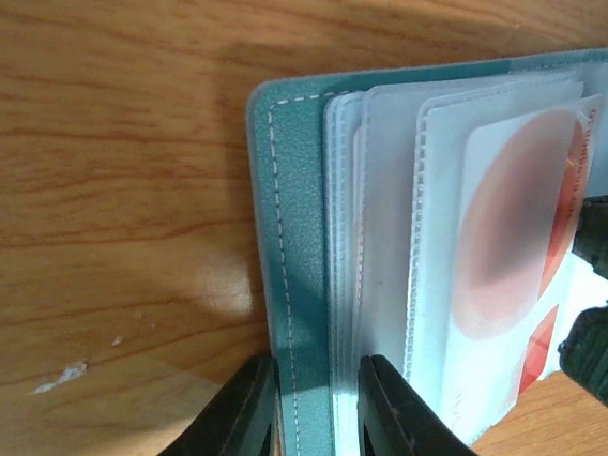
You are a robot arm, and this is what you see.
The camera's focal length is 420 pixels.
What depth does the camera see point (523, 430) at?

roughly 0.162 m

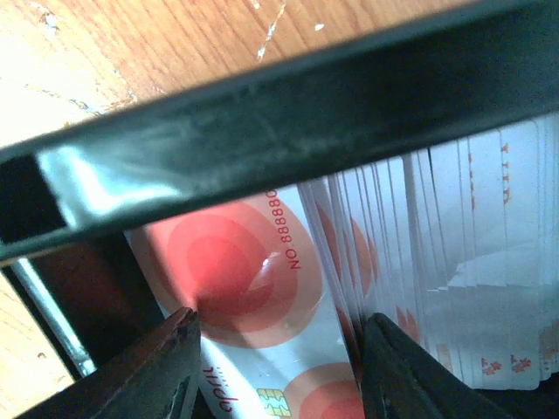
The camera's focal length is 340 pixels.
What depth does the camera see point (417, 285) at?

roughly 0.094 m

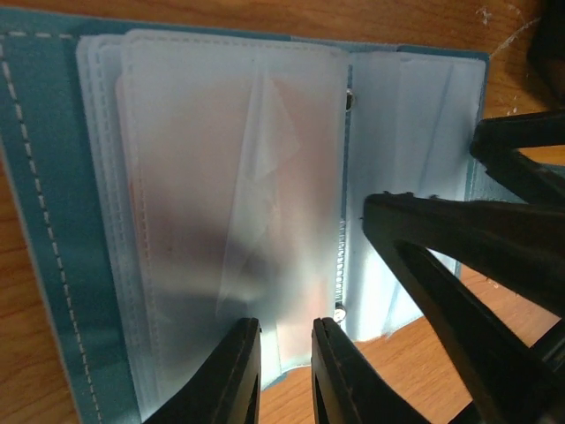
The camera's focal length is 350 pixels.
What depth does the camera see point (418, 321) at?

roughly 0.169 m

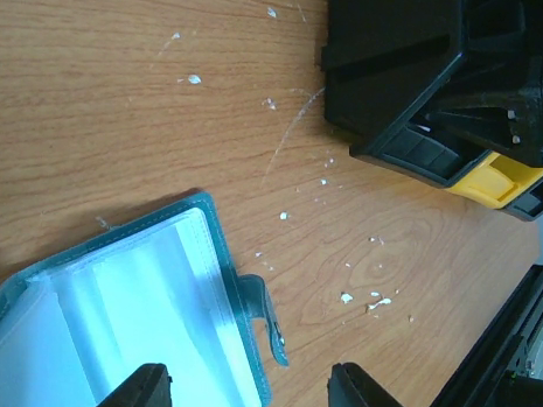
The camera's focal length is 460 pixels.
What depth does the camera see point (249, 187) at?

roughly 0.213 m

